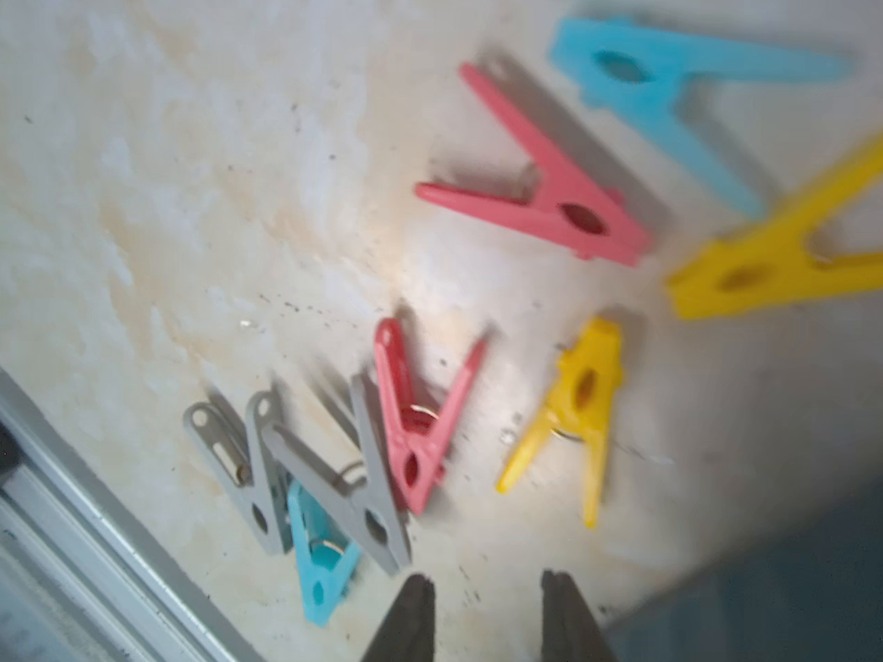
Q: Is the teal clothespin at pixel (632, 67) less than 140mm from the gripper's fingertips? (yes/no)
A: Yes
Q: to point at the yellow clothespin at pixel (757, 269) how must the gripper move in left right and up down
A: 56mm right / 50mm up
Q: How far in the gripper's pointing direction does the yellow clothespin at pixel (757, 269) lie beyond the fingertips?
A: 30mm
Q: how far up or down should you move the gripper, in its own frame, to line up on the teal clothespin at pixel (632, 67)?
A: 86mm up
